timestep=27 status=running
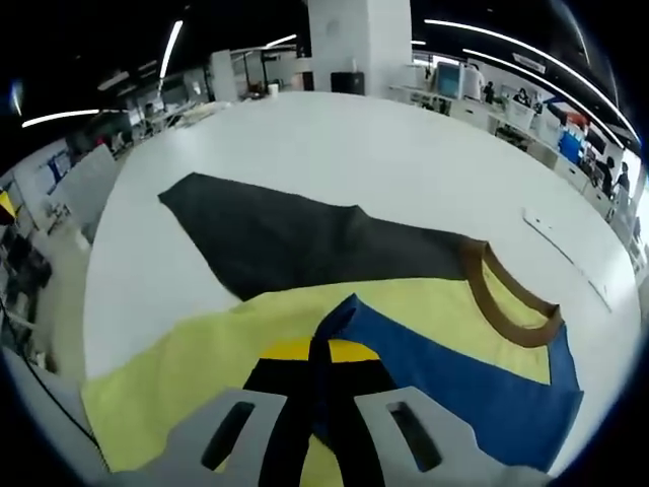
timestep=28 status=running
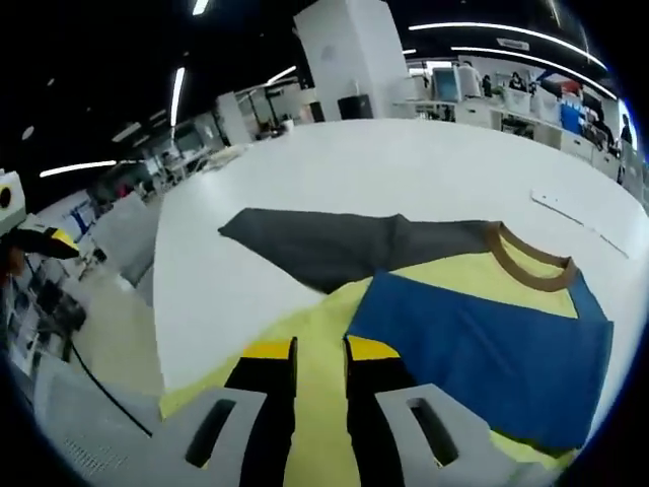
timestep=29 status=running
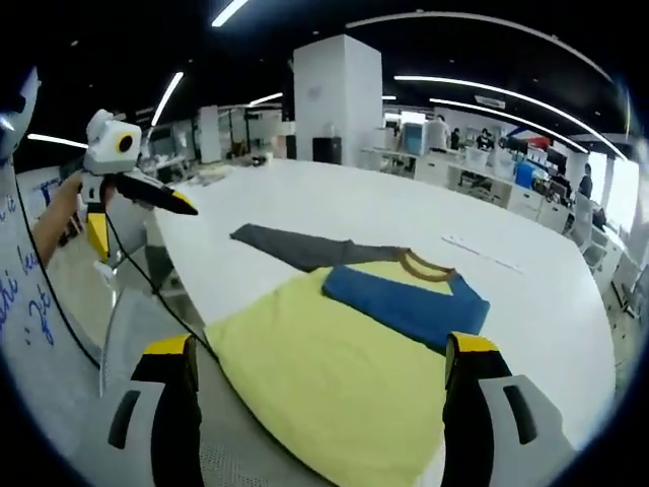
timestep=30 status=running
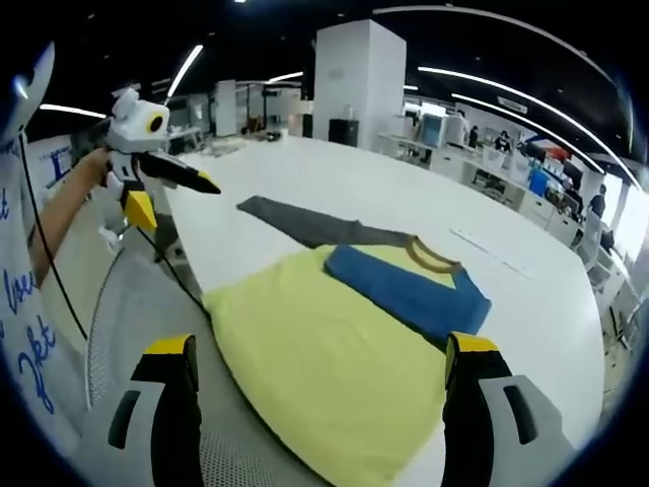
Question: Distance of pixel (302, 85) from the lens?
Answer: 2.941 meters

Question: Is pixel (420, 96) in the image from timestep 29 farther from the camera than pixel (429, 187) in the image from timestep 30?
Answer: yep

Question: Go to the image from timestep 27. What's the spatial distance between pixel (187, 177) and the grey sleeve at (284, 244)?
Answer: 0.287 meters

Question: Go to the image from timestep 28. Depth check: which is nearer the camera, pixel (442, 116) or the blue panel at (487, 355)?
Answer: the blue panel at (487, 355)

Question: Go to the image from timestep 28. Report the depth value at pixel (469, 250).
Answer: 0.202 meters

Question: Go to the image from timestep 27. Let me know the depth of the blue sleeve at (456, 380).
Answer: 0.102 meters

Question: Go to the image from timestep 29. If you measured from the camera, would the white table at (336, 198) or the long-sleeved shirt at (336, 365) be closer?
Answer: the long-sleeved shirt

